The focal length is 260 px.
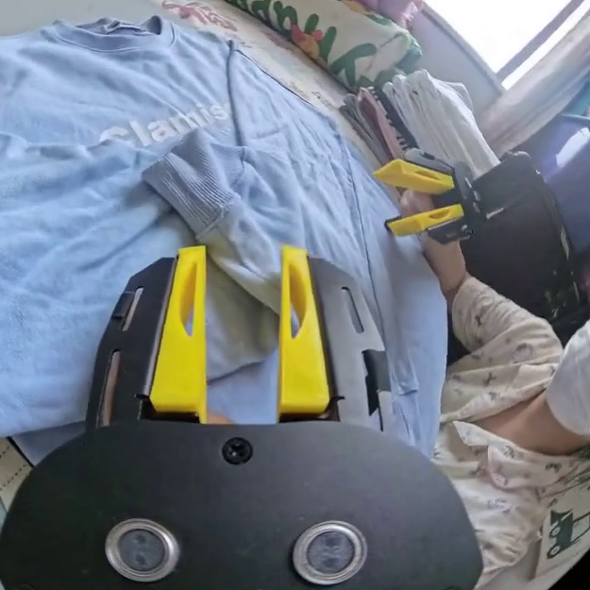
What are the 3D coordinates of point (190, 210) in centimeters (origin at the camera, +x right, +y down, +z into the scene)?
(-7.1, -5.6, 16.3)

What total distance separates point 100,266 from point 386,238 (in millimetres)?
356

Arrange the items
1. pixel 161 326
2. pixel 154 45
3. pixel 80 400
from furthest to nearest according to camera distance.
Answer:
pixel 154 45, pixel 80 400, pixel 161 326

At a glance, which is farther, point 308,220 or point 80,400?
point 308,220

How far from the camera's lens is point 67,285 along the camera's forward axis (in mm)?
113

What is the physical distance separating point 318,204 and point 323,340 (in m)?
0.233

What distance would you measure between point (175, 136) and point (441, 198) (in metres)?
0.309

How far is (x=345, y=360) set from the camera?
8.0 centimetres

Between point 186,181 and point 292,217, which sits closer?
point 186,181

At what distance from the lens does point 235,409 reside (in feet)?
0.480

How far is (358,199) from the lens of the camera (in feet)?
1.160

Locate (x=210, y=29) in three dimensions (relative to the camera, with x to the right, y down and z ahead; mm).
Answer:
(-152, -537, 341)

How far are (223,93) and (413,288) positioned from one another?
1.236 feet

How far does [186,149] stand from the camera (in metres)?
0.168

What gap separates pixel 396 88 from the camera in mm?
464

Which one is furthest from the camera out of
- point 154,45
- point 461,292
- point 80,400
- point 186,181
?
point 461,292

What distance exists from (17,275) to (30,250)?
0.057 feet

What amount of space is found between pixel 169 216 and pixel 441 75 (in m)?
1.461

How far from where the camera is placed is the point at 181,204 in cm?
16.1

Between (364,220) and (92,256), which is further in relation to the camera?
(364,220)

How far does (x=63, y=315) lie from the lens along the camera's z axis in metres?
0.107

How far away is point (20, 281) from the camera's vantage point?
9.5 cm

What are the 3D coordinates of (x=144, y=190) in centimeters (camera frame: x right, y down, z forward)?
(-10.8, -7.4, 16.0)
